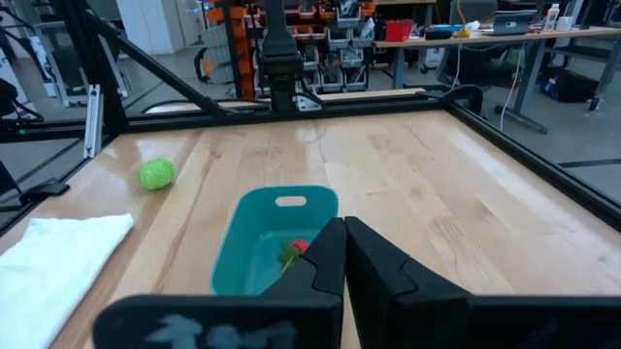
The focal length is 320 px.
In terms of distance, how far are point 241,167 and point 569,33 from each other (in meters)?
2.84

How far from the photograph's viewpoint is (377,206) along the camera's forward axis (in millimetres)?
415

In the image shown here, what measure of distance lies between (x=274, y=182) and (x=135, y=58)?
399 millimetres

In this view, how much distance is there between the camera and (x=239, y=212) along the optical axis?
0.32 m

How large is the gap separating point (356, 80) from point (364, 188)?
1.98 m

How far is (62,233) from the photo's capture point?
14.51 inches

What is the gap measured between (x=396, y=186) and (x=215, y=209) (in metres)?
0.25

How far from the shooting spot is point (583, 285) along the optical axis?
29.0 centimetres

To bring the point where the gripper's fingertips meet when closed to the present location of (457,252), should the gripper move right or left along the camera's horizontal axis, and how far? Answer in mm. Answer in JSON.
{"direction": "right", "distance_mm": 145}

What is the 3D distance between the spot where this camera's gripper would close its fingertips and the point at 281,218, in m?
0.26

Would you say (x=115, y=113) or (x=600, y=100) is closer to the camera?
(x=115, y=113)

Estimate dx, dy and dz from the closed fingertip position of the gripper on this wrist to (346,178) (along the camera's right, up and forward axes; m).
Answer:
(0.043, 0.014, 0.370)

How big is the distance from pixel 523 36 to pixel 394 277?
2.80m

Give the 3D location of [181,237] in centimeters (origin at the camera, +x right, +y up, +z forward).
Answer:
(-15.5, -7.4, 37.5)

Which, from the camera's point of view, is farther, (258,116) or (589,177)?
(589,177)

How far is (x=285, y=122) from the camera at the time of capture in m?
0.70

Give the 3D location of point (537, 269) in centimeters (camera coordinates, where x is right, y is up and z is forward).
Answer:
(22.3, -9.3, 30.8)

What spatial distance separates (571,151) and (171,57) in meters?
5.15

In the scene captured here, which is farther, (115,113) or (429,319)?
(115,113)

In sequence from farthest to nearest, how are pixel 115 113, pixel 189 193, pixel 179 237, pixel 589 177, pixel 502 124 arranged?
pixel 502 124
pixel 589 177
pixel 115 113
pixel 189 193
pixel 179 237

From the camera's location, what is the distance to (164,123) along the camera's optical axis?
2.236 feet

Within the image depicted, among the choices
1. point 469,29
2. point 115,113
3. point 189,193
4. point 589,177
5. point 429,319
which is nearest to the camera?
point 429,319

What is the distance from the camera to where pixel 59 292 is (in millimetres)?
301

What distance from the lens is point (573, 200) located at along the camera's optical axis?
1.313 feet

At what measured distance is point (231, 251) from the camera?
29.0 cm

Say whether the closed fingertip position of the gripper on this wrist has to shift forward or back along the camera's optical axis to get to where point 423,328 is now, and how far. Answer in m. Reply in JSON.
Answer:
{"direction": "back", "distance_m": 0.063}

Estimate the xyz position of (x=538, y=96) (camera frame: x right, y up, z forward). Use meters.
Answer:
(2.575, 0.904, 3.549)
